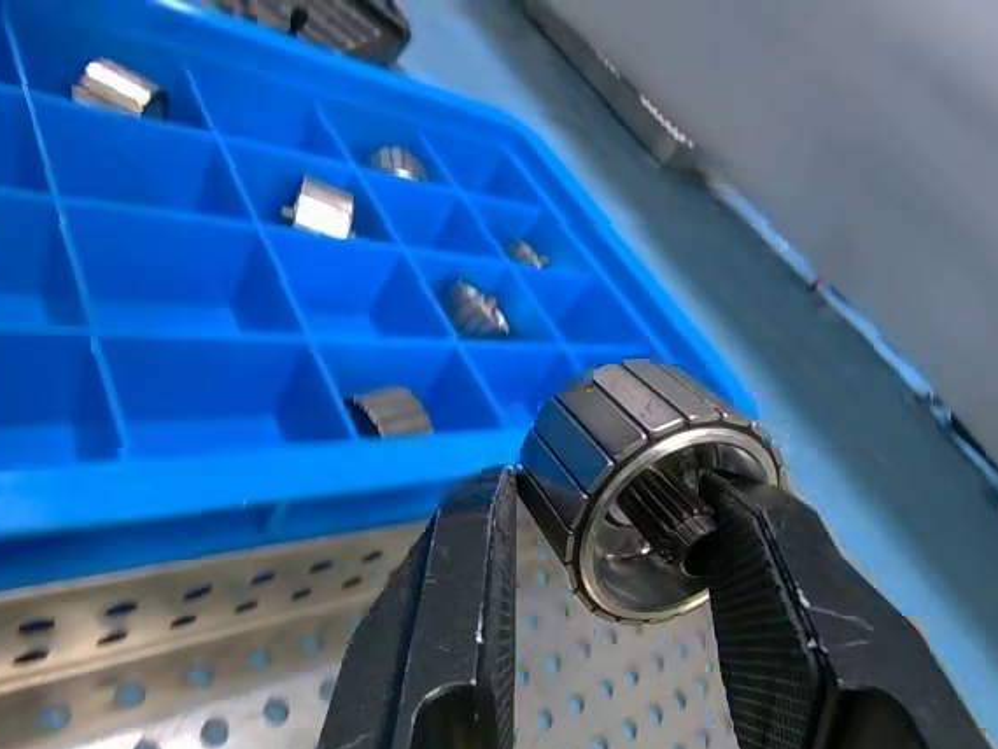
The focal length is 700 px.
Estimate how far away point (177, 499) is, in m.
0.13
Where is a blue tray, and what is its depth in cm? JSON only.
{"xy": [154, 350], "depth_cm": 17.8}
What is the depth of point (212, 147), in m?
0.24
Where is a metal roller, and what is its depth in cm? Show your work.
Position in the image: (620, 447)
Endpoints: (571, 583), (702, 386)
Size in the image = √((702 − 571)² + (583 − 386)²) = 237 px
True size ≈ 3.3 cm
Depth = focal length × true size / size in the image = 700 × 3.3 / 237 = 9.7 cm
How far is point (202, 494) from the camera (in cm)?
13.6
